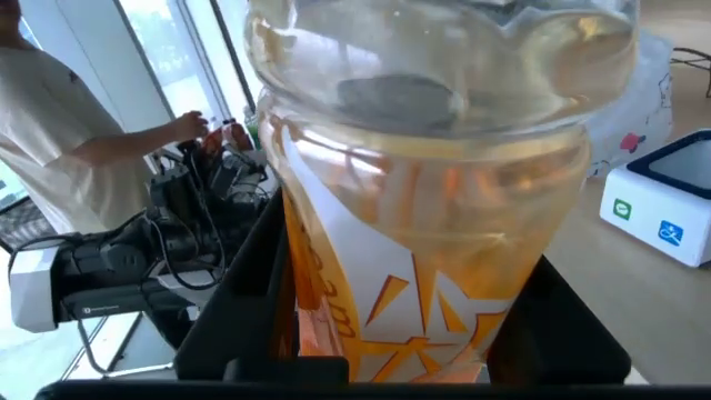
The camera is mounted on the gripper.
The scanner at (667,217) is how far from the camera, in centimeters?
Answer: 29.6
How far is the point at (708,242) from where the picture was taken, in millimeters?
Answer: 279
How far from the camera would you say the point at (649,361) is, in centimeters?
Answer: 26.2
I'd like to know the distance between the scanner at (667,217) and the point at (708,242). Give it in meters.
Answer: 0.031
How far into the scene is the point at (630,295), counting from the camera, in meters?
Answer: 0.314
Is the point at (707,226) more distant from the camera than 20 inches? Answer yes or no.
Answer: no
